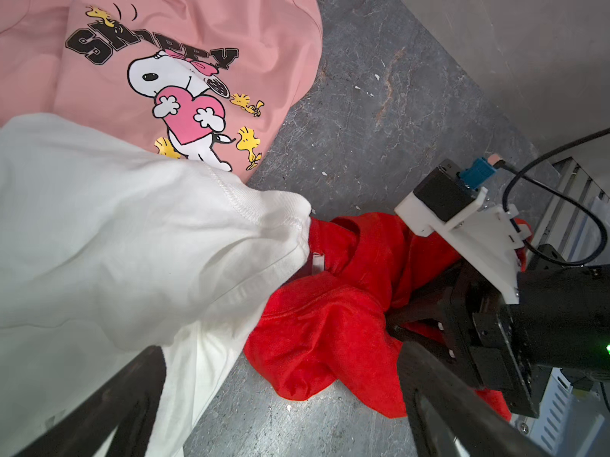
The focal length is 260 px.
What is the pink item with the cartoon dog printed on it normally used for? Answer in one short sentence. It is normally worn as clothing.
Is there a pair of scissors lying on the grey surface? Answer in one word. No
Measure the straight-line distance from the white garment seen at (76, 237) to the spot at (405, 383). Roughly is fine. Approximately 17 centimetres
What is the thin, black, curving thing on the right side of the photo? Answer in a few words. A black cable.
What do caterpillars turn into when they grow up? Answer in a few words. Butterflies or moths.
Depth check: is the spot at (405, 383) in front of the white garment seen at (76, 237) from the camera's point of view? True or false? True
